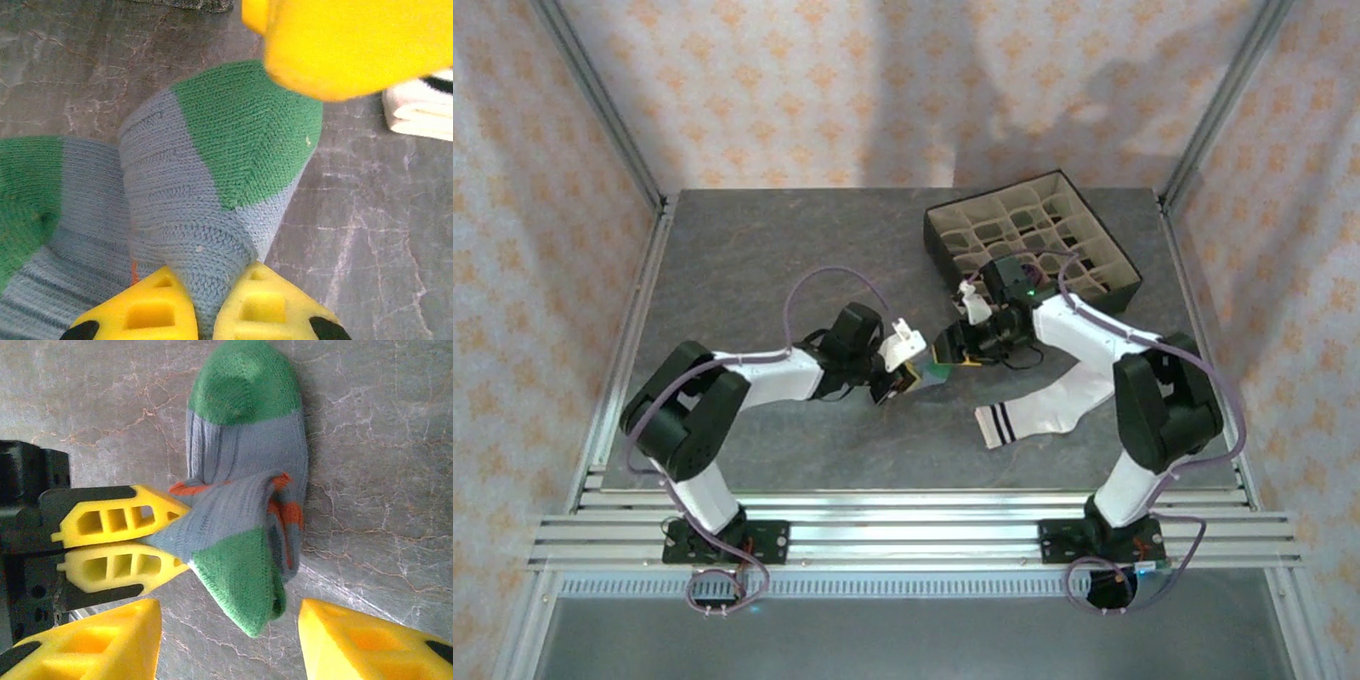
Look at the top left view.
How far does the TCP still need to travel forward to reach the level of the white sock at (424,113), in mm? Approx. 83mm.
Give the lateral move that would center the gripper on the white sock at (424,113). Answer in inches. For the white sock at (424,113): 4.2in right.
